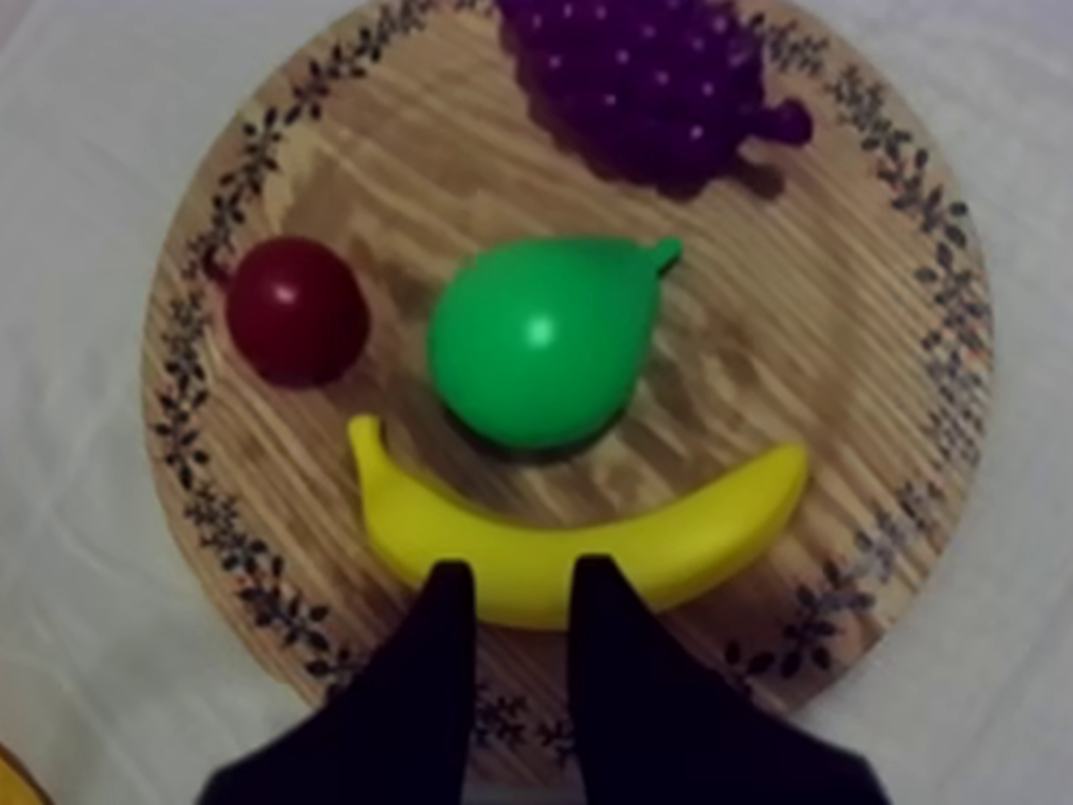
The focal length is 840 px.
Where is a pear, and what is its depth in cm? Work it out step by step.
Position in the image: (538, 342)
Edge pixels: (428, 344), (650, 344)
Apparent span = 650 − 428 = 222 px
True span ≈ 6.9 cm
Distance = focal length × true span ÷ apparent span = 840 × 6.9 ÷ 222 = 26.1 cm
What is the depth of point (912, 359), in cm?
27.3
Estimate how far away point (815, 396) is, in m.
0.281
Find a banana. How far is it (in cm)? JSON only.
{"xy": [681, 547], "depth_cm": 25.1}
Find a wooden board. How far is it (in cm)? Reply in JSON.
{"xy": [383, 156], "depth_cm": 32.9}
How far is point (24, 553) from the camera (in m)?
0.342
